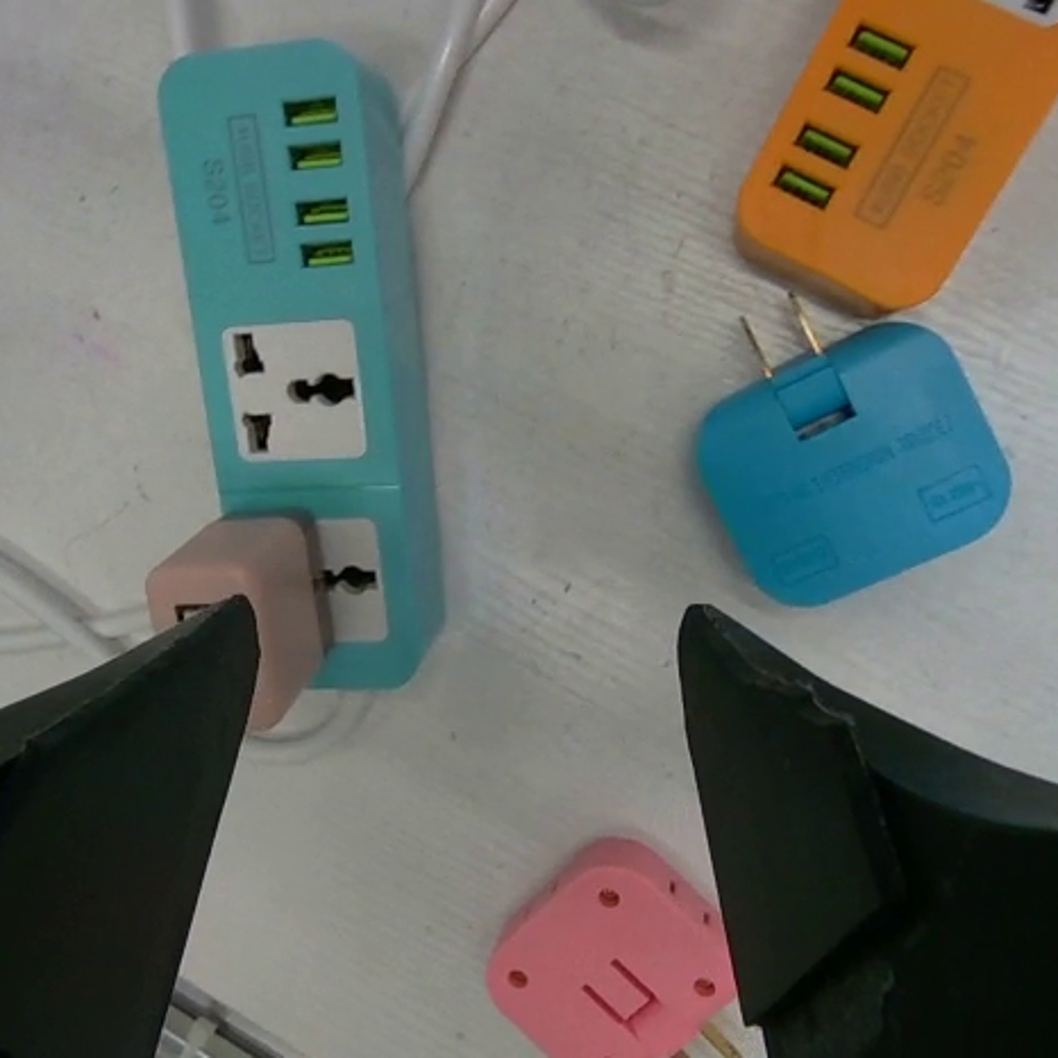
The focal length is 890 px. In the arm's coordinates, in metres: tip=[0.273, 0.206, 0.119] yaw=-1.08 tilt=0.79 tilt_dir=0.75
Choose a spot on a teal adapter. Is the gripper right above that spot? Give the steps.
Teal adapter: pixel (282, 132)
Spot straight below the gripper: (574, 540)
Gap right in the picture: about -0.060 m
Gap up in the picture: about 0.099 m
Picture right, in the arm's axes = (cos(yaw), sin(yaw)) = (cos(-1.08), sin(-1.08)) = (0.471, -0.882)
Picture up, in the arm's axes = (-sin(yaw), cos(yaw)) = (0.882, 0.471)
Move = gap right * picture right + gap up * picture up = -0.060 * (0.471, -0.882) + 0.099 * (0.882, 0.471) = (0.059, 0.100) m
Target = tip + move = (0.273, 0.206) + (0.059, 0.100) = (0.332, 0.306) m
Length of the move = sqrt(0.059^2 + 0.100^2) = 0.116 m
Lined up (within 0.02 m)? 0.116 >= 0.02, so no
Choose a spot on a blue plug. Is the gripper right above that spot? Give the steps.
Blue plug: pixel (852, 466)
Spot straight below the gripper: (574, 540)
Gap right in the picture: about 0.070 m
Gap up in the picture: about 0.023 m
Picture right, in the arm's axes = (cos(yaw), sin(yaw)) = (cos(-1.08), sin(-1.08)) = (0.471, -0.882)
Picture up, in the arm's axes = (-sin(yaw), cos(yaw)) = (0.882, 0.471)
Move = gap right * picture right + gap up * picture up = 0.070 * (0.471, -0.882) + 0.023 * (0.882, 0.471) = (0.053, -0.051) m
Target = tip + move = (0.273, 0.206) + (0.053, -0.051) = (0.326, 0.155) m
Length of the move = sqrt(0.053^2 + (-0.051)^2) = 0.074 m
Lined up (within 0.02 m)? 0.074 >= 0.02, so no
